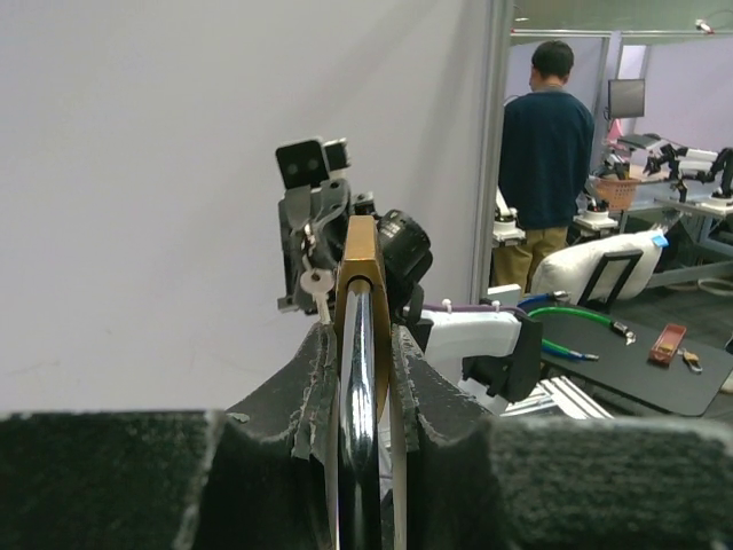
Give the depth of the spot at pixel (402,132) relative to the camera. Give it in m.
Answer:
0.722 m
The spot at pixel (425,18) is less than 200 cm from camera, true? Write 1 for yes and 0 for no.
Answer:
1
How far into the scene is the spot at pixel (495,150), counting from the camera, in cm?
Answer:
76.2 cm
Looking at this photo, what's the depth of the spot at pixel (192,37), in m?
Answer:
0.593 m
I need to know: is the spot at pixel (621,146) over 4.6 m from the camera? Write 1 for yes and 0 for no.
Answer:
0
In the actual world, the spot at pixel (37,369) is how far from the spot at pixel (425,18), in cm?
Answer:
81.2 cm
